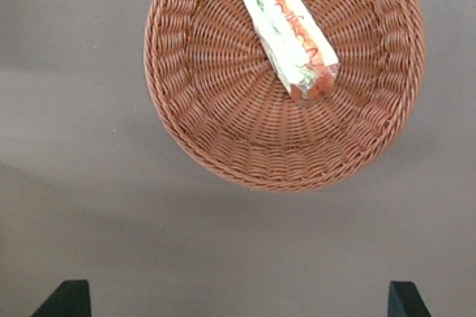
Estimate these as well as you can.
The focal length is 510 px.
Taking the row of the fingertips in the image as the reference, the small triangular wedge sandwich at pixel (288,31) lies above it.
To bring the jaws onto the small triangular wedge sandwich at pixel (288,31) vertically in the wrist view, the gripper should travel 0.088 meters up.
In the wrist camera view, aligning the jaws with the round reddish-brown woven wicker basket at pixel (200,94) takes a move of 0.079 meters left and 0.019 meters up.
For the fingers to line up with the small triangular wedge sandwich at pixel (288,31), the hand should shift 0.021 meters right.
